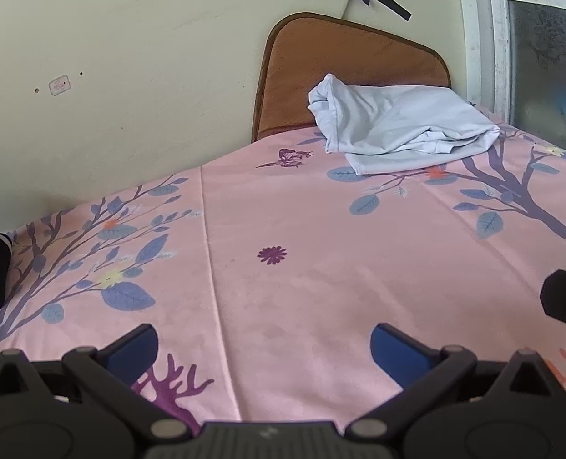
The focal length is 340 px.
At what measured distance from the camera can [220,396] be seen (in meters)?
0.190

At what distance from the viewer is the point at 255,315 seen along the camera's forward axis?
242 millimetres

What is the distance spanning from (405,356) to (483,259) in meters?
0.181

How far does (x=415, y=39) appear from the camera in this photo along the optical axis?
0.513 meters

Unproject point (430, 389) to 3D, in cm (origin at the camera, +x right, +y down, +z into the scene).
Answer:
(3.6, 3.8, 7.0)

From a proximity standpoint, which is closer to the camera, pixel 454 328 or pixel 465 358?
pixel 465 358

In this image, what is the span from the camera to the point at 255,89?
1.601ft

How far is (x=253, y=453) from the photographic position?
1.97 inches

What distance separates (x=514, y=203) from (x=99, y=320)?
1.365 feet

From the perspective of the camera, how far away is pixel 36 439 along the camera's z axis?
42 millimetres

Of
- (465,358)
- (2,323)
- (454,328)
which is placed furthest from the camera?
(2,323)

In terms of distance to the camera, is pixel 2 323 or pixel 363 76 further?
pixel 363 76

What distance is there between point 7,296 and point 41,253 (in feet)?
0.297

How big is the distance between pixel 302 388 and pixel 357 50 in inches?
19.60

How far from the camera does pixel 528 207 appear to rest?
0.277m

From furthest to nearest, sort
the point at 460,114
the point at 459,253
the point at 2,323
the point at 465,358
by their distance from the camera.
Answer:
1. the point at 460,114
2. the point at 2,323
3. the point at 459,253
4. the point at 465,358

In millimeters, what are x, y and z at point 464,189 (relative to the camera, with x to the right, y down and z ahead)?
(191, -44, 319)

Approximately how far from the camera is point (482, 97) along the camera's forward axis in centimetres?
57.5

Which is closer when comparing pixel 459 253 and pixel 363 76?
pixel 459 253

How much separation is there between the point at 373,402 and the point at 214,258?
19.2 cm

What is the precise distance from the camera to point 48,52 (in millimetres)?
347

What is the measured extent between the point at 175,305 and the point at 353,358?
0.493 ft

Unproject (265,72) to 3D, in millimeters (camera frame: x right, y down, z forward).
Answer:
(-23, -236, 471)
